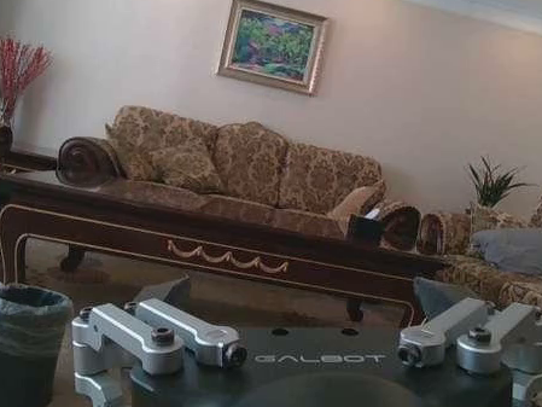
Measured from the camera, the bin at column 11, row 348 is 1.15 m away.
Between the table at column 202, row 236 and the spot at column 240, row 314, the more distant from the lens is the spot at column 240, row 314.
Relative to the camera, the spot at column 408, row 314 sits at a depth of 1.88 m.
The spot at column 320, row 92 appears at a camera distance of 3.82 m.
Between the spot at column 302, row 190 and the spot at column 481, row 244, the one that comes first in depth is the spot at column 481, row 244.
